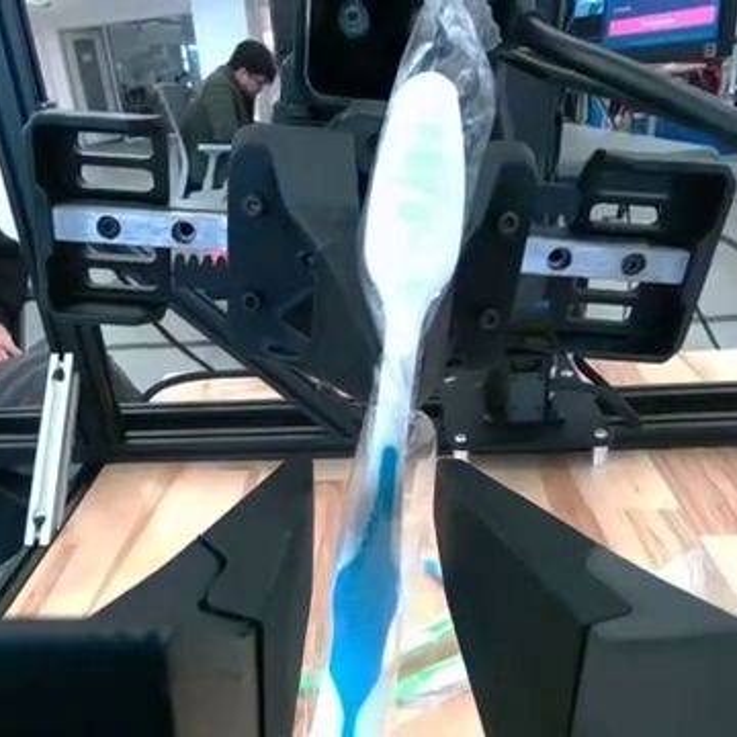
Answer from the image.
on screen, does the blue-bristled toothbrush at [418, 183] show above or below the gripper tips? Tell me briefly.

The blue-bristled toothbrush at [418, 183] appears above the gripper tips in the picture.

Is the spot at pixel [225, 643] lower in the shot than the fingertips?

Yes.

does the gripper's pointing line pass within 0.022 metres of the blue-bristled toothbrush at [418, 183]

No.

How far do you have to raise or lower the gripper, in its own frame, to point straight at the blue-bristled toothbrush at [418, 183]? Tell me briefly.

It's 0.047 metres up.

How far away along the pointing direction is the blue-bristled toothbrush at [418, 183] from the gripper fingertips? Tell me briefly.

Looks like 0.006 metres.

